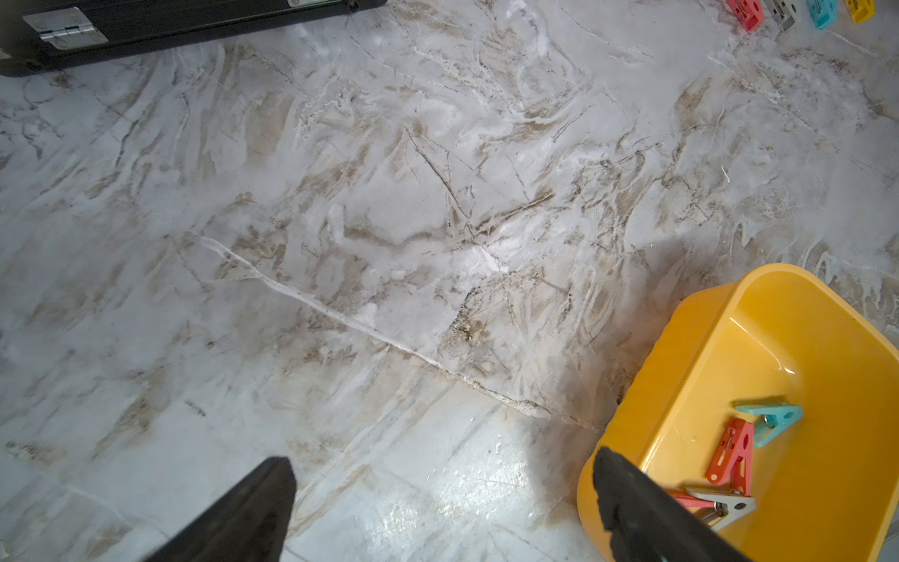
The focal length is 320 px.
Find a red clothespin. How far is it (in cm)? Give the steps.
Location: (732, 461)
Edges: (729, 480), (750, 423)
Size in the image = sqrt((750 - 729)**2 + (480 - 423)**2) = 61 px
True size ~ 4.9 cm
Distance from the camera = focal length * true size / size in the image = 320 * 4.9 / 61 = 25.7 cm
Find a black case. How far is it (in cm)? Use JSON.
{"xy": [138, 26], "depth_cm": 22.3}
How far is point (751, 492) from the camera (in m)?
0.261
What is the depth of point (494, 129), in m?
0.277
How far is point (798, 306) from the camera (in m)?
0.243
